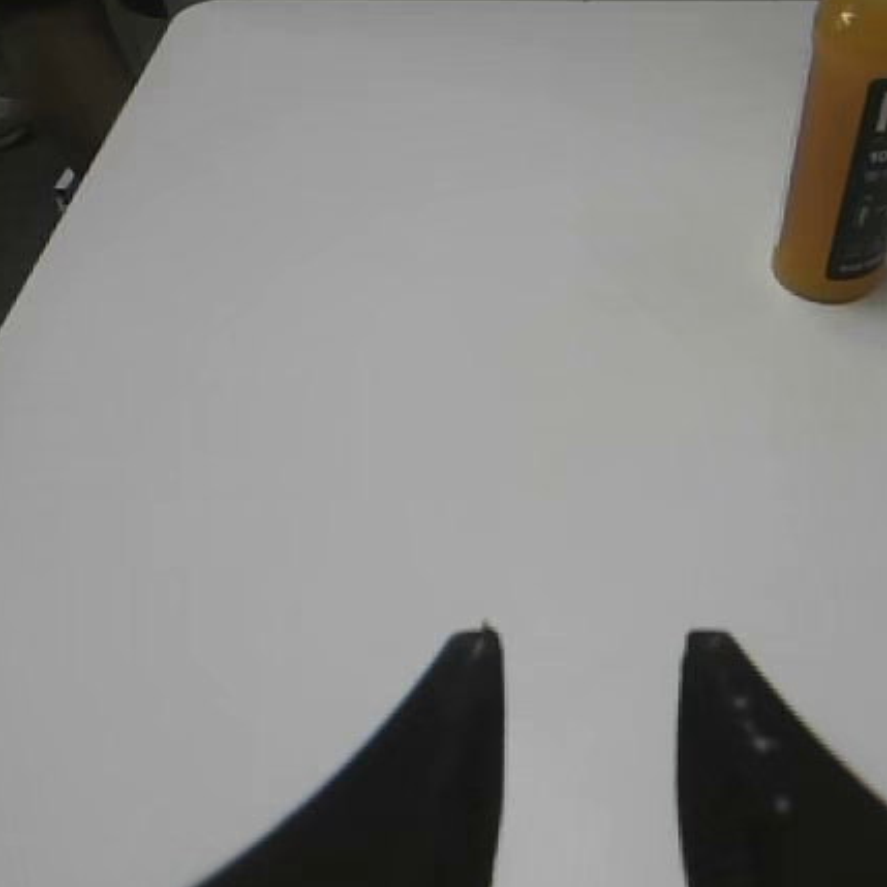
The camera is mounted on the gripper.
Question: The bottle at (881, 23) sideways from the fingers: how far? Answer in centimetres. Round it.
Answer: right: 10 cm

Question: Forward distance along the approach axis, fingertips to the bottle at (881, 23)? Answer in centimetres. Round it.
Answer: 26 cm

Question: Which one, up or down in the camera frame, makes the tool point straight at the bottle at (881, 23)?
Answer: up

